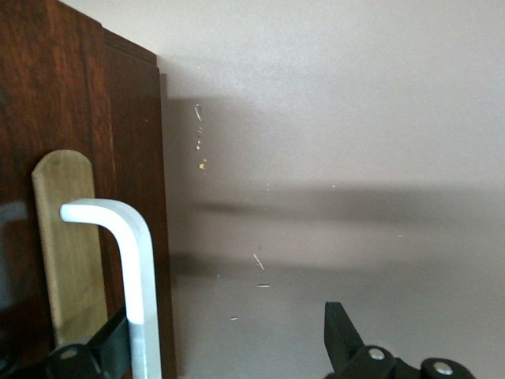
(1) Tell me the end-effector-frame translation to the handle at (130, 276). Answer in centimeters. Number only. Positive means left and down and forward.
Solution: [4, -3, -4]
